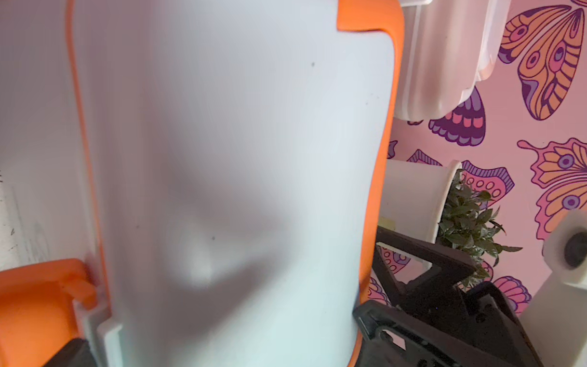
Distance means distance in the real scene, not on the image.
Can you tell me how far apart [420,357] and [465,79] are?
9.81 inches

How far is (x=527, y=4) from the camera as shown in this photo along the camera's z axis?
0.610 meters

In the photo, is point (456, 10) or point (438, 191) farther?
point (438, 191)

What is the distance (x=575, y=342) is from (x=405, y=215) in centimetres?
31.9

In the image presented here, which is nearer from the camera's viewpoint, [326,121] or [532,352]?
[326,121]

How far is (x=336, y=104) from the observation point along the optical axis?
0.108m

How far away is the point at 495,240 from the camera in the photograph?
2.189ft

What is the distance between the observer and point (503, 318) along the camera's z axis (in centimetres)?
23.2

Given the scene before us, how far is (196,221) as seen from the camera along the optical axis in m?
0.074

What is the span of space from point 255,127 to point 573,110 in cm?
68.5

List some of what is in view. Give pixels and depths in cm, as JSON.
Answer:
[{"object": "lid", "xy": [233, 141], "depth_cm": 7.6}, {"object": "orange latch", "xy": [23, 322], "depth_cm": 7.7}]

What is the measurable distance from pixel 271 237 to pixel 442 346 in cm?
13.1

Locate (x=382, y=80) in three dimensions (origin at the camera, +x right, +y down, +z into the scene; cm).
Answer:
(3.2, -3.7, 13.2)

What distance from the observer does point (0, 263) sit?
15.5cm

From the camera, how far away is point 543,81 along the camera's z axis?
0.612 metres

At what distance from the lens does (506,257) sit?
66.1 centimetres

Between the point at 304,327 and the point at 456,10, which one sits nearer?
the point at 304,327

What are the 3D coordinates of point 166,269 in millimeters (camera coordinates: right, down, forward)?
(-31, 19, 74)
